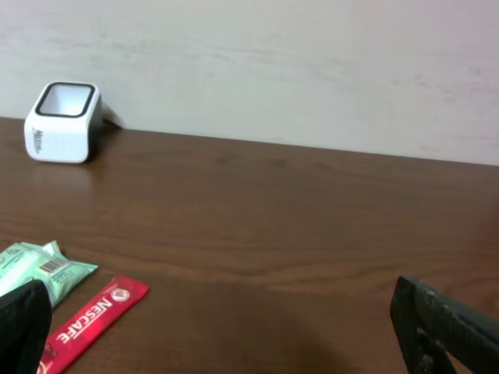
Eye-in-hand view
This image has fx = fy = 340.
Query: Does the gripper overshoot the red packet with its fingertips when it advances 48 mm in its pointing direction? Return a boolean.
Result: False
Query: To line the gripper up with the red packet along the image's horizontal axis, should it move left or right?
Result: Left.
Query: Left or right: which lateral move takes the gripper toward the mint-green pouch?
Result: Left.
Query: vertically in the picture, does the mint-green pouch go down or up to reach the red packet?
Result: Down.
